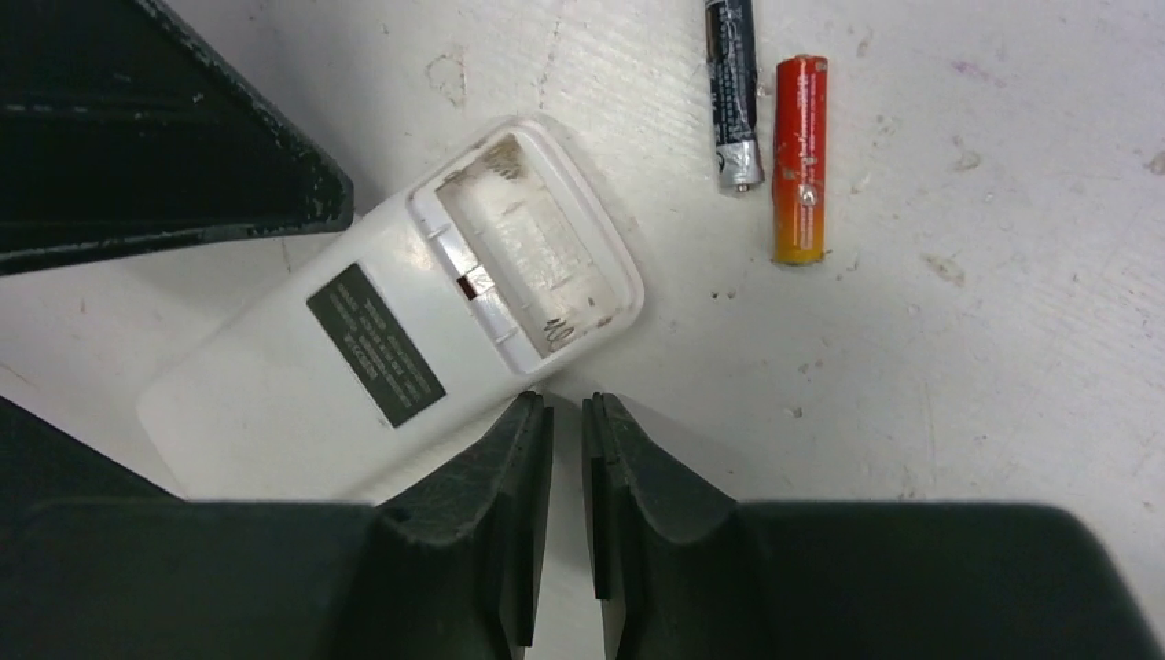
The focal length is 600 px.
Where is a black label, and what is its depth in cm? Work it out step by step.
Pixel: (349, 310)
Edges: (331, 282), (419, 410)
Span in pixels = sqrt((419 - 331)^2 + (410 - 282)^2) = 155 px
True span ≈ 3.6 cm
Distance from the camera = focal length * true span / span in pixels = 600 * 3.6 / 155 = 13.9 cm
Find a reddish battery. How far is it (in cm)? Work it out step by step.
Pixel: (802, 72)
Edges: (798, 264), (802, 55)
Span in pixels = sqrt((802 - 798)^2 + (264 - 55)^2) = 209 px
True span ≈ 4.2 cm
Distance from the camera = focal length * true span / span in pixels = 600 * 4.2 / 209 = 12.1 cm
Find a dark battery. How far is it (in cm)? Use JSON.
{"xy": [726, 92], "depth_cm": 12.5}
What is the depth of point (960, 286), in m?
0.131
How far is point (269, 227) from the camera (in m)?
0.122
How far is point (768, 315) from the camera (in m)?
0.140
